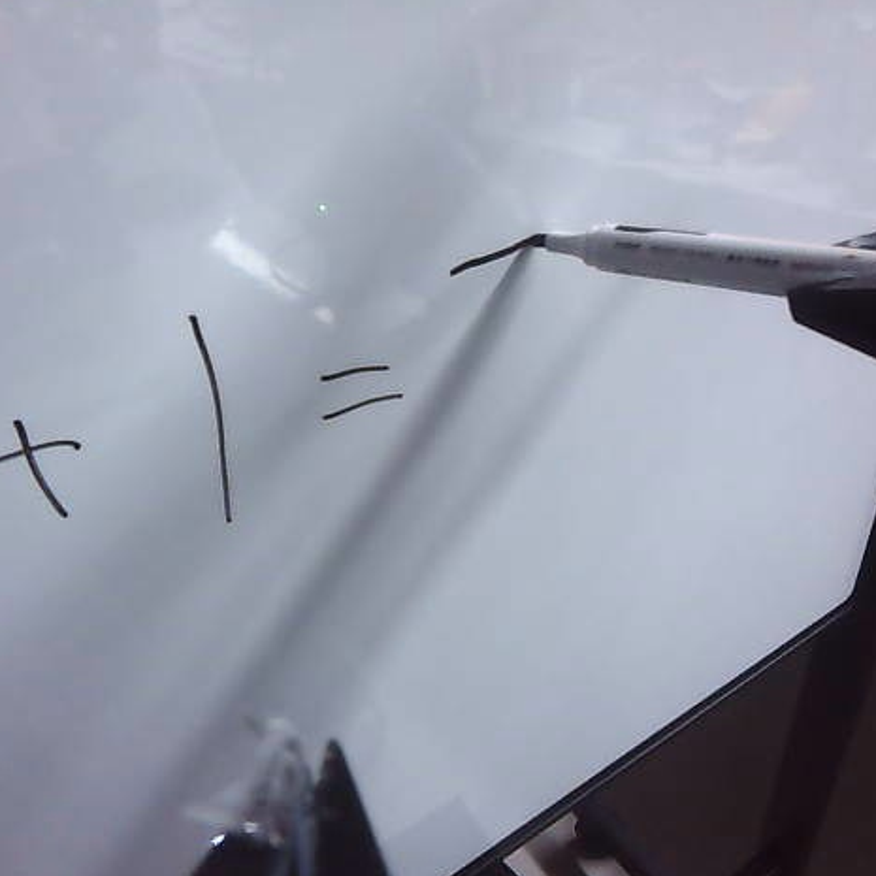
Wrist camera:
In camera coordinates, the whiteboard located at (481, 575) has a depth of 357 mm.
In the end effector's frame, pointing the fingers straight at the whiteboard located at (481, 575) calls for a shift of 45 mm to the right and 146 mm down.
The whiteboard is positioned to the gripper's right.
